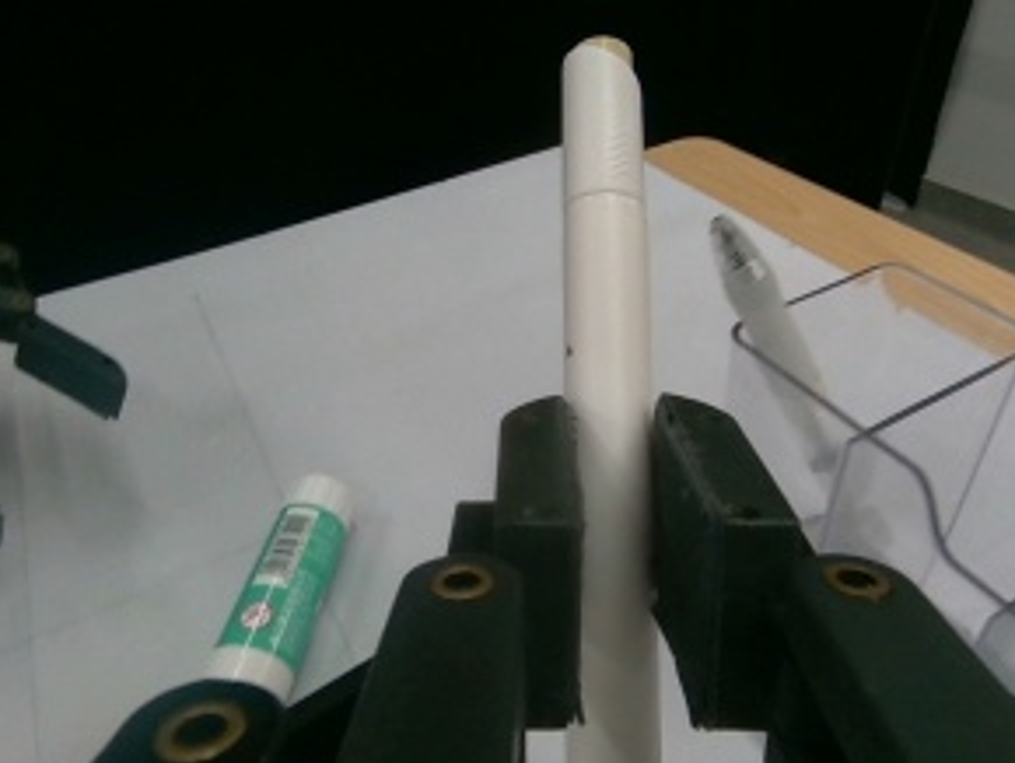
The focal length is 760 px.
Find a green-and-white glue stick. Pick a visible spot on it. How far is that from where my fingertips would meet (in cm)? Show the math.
Where the fingertips would meet: at (604, 463), depth ≈ 11.2 cm
Green-and-white glue stick: at (274, 610), depth ≈ 22.8 cm
Forward = object depth - fingertip depth = 22.8 - 11.2 = 11.6 cm
Right of the fingertips ≈ -9.0 cm
Down from the fingertips ≈ 5.1 cm
Total distance = √(forward² + right² + down²) = √(11.6² + (-9.0)² + 5.1²) = 15.5 cm
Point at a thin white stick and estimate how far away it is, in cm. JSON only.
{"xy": [614, 743], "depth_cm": 8.2}
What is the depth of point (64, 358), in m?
0.27
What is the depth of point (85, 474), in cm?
31.4
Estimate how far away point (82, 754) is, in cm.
22.2
